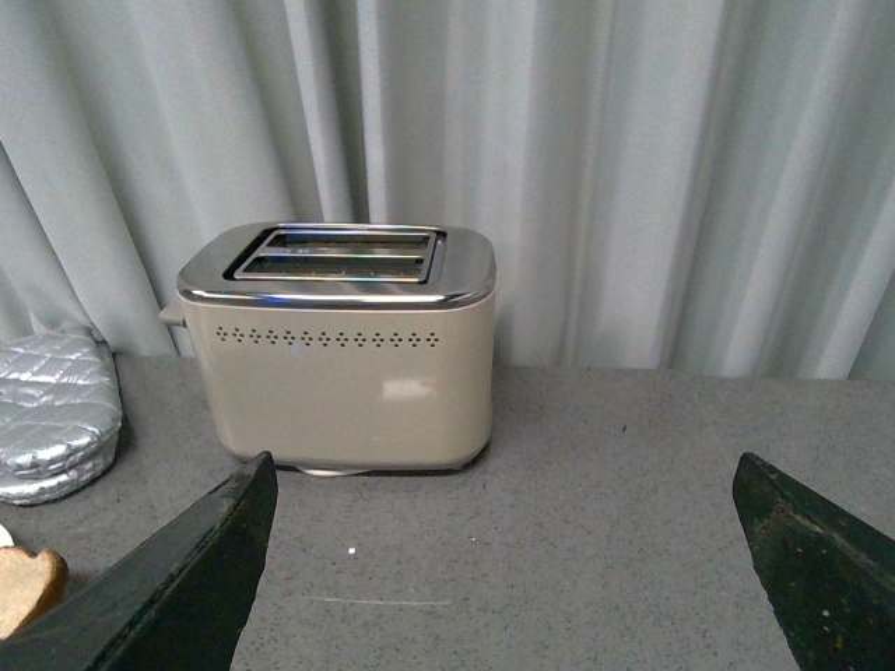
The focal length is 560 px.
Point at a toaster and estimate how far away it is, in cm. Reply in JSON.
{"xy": [343, 336], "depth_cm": 41.0}
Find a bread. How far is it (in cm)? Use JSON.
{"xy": [32, 579], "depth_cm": 35.9}
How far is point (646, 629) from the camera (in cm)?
36.7
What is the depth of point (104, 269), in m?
0.601
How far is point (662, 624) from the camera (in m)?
0.370
